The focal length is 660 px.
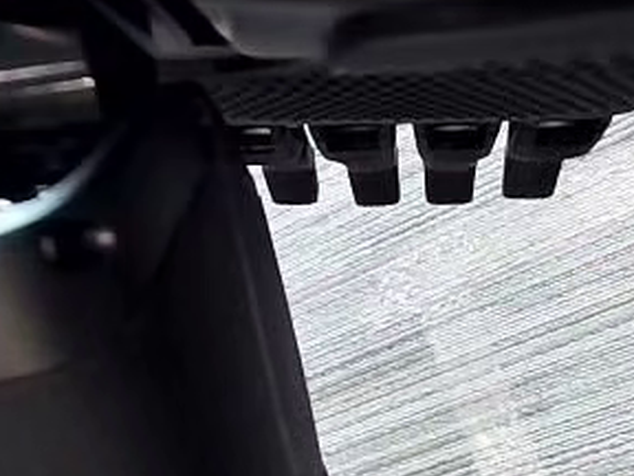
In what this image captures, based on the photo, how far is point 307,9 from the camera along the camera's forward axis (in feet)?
0.160

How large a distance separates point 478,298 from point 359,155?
0.483m

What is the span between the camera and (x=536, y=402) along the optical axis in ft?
1.771

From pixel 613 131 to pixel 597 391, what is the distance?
0.715 ft

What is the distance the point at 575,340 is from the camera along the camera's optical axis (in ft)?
1.752

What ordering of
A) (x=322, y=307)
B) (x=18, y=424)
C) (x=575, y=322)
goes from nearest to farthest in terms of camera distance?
(x=18, y=424) < (x=575, y=322) < (x=322, y=307)

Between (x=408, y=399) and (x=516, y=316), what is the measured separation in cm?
12.4

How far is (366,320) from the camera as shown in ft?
2.014

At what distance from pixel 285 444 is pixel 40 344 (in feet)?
0.102

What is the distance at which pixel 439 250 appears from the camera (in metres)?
0.593

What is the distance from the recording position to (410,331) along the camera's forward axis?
0.594m

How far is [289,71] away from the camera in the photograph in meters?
0.066

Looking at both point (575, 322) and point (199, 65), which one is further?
point (575, 322)

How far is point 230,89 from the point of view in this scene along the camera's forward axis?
6.8cm

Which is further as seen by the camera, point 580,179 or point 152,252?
point 580,179

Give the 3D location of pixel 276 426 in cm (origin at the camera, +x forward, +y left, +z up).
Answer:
(6.6, 0.4, -1.9)

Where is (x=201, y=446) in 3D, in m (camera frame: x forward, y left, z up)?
(0.053, 0.009, -0.017)

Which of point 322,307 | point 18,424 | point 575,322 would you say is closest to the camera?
point 18,424

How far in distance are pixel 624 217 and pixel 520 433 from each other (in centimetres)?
20.1

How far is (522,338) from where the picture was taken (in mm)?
551

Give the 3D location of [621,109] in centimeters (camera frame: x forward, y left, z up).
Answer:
(7.8, -3.7, 1.5)

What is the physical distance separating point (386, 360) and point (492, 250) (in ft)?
0.457
